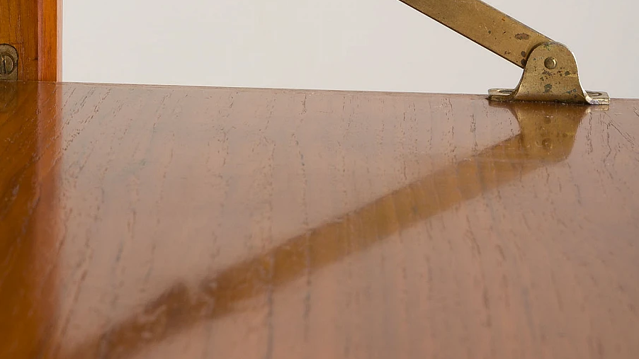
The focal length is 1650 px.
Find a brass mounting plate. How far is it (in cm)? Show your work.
Position in the image: (550, 80)
Opposite edges: (488, 90), (606, 93)
Apparent span = sqrt((606 - 488)^2 + (93 - 90)^2) = 118 px
Actual span ≈ 3.4 cm
Distance = focal length * actual span / apparent span = 1650 * 3.4 / 118 = 47.5 cm
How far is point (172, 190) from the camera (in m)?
0.392
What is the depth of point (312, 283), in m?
0.348
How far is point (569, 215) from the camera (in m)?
0.383
